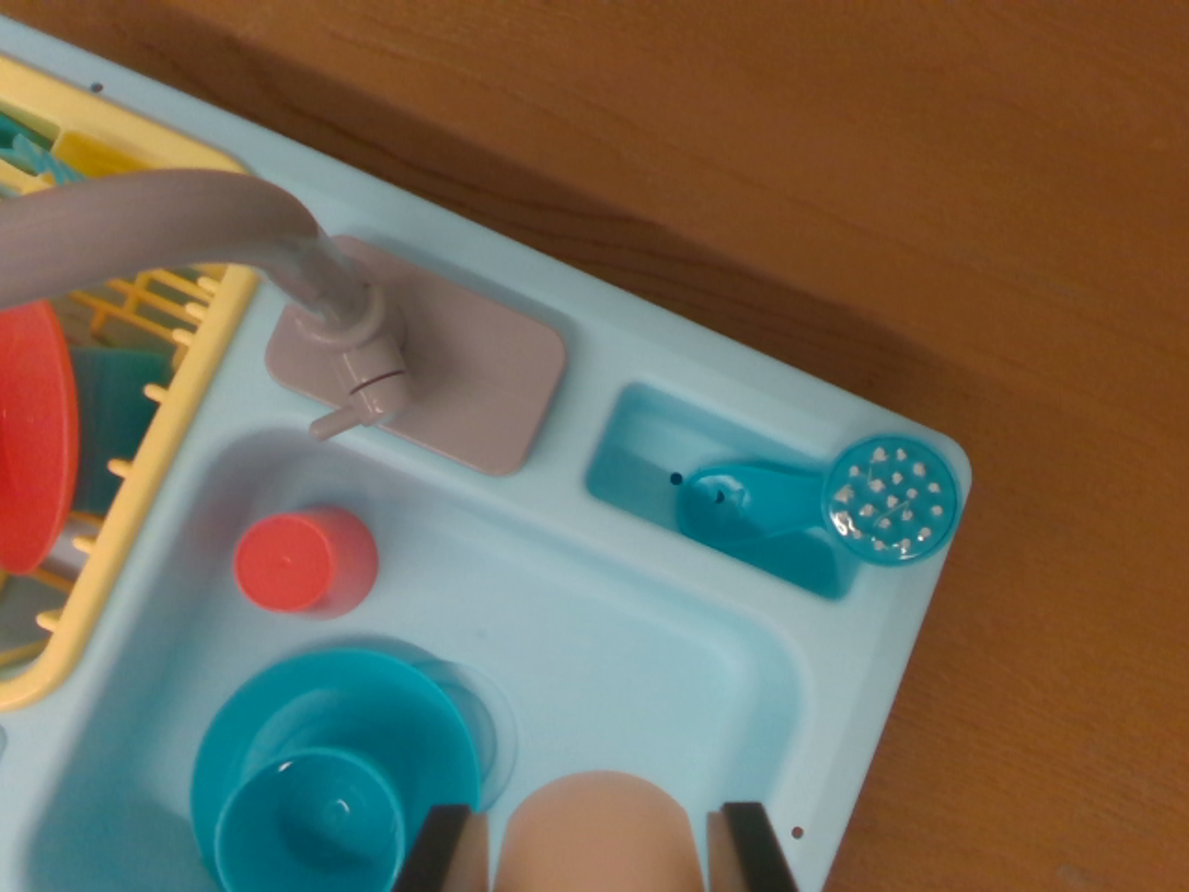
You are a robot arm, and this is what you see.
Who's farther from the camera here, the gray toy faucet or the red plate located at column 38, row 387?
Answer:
red plate
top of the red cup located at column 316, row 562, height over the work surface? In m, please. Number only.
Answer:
0.095
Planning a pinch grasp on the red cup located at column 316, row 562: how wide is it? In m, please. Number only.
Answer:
0.032
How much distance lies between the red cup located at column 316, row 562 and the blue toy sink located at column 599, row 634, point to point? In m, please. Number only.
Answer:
0.111
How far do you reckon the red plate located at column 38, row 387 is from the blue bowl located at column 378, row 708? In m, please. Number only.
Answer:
0.151
